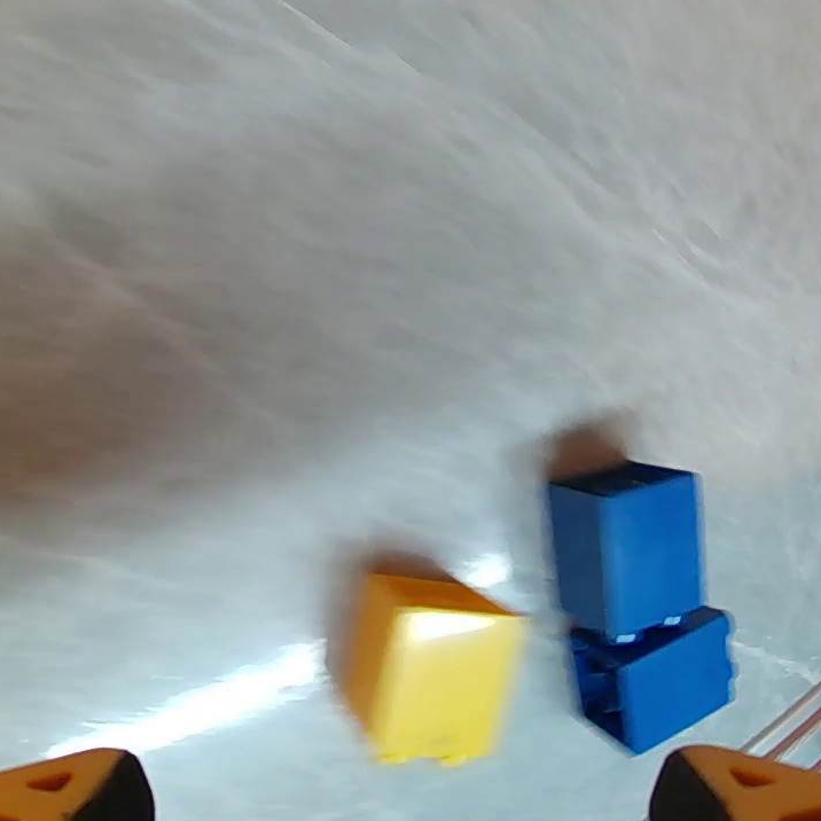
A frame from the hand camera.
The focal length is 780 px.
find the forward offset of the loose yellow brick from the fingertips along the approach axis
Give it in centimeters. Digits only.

6.1

